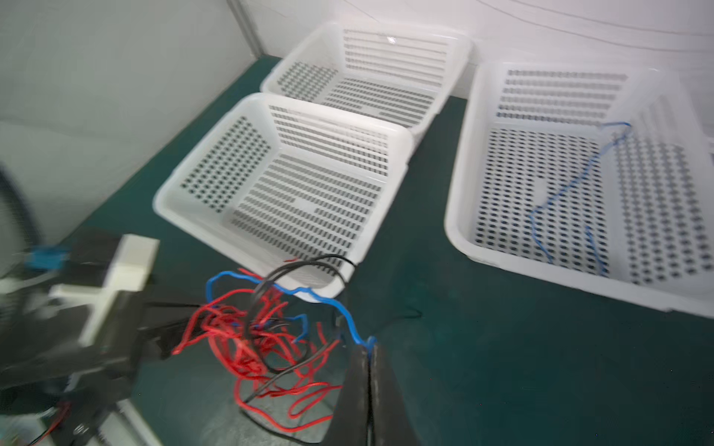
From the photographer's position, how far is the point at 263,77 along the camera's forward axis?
721mm

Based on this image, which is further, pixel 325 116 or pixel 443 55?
pixel 443 55

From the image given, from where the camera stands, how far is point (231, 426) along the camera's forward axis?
1.058ft

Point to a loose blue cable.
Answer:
[572, 185]

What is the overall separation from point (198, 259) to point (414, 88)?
0.555 m

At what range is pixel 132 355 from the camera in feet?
0.700

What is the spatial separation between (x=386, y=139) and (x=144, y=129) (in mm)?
613

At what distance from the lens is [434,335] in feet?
1.103

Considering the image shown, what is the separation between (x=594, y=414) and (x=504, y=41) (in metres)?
0.526

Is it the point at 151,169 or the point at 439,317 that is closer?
the point at 439,317

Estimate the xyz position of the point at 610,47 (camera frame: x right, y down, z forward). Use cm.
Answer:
(37.0, -24.3, 38.4)

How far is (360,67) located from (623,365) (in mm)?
680

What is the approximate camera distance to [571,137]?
44.7cm

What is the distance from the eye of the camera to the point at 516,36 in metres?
0.434

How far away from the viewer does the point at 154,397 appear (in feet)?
1.160

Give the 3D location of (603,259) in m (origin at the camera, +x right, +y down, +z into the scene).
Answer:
(0.319, 0.057, 0.342)

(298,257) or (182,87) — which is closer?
(298,257)

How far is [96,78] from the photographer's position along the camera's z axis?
1.677 ft
